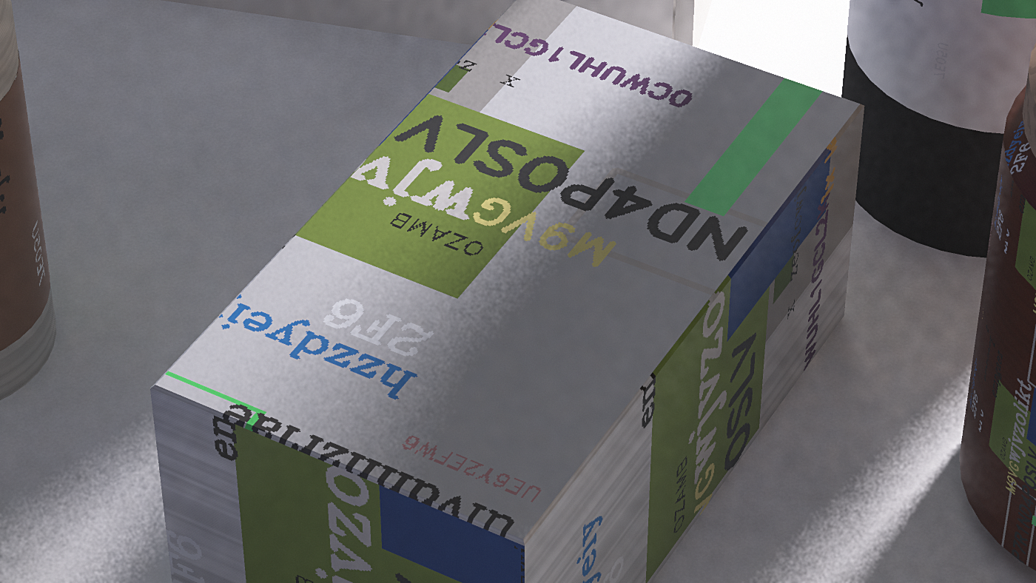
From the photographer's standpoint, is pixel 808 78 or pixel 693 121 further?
pixel 808 78

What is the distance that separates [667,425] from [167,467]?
0.106 meters

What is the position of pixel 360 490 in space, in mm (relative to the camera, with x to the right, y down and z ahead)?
(-32, 40, 623)

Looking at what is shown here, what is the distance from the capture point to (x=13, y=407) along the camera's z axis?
0.728 m

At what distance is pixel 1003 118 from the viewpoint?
29.00 inches

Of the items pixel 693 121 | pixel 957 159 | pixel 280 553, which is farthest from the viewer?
pixel 957 159

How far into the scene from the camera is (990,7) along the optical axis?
716 mm

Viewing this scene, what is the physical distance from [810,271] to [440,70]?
15.0cm

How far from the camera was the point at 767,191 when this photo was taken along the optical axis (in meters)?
0.683

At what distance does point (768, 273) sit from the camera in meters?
0.685

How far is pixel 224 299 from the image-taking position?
756 mm

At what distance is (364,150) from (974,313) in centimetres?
16.2

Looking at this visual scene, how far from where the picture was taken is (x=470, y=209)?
678 millimetres

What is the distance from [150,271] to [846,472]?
0.590 feet

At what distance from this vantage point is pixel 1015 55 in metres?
0.724

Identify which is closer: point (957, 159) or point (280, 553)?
point (280, 553)

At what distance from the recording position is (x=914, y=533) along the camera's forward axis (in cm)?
69.9

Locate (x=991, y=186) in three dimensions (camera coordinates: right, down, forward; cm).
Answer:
(11.5, -2.6, 75.1)

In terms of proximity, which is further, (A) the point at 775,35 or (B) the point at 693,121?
(A) the point at 775,35

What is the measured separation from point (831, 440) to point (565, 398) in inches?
4.21

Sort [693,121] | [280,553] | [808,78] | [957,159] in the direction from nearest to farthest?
[280,553] → [693,121] → [957,159] → [808,78]

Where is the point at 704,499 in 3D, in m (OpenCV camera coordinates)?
(0.042, 0.047, 0.701)

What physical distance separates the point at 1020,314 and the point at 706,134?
9.0cm
